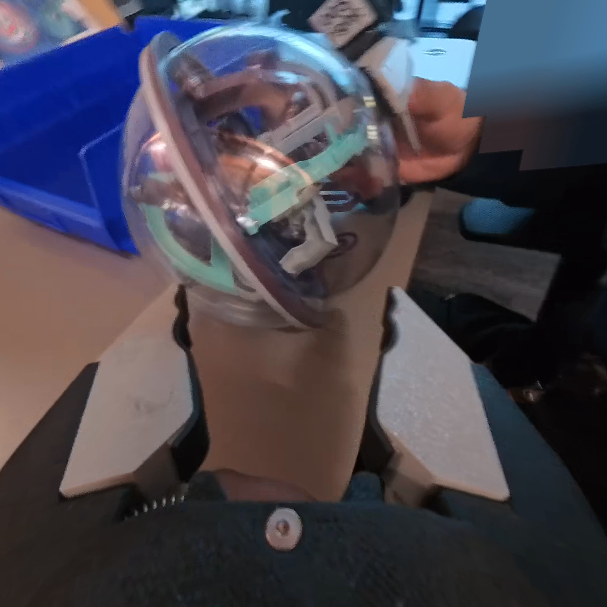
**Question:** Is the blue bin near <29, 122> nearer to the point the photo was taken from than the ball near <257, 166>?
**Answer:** no

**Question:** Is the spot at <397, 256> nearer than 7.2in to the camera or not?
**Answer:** no

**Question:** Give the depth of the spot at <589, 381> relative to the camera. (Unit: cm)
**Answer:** About 22.5cm.

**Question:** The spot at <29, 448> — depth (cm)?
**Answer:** About 6.1cm from the camera.

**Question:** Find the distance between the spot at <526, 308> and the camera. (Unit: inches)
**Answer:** Approximately 45.8in.

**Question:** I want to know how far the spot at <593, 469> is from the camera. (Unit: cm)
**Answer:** Looks like 20.5cm.

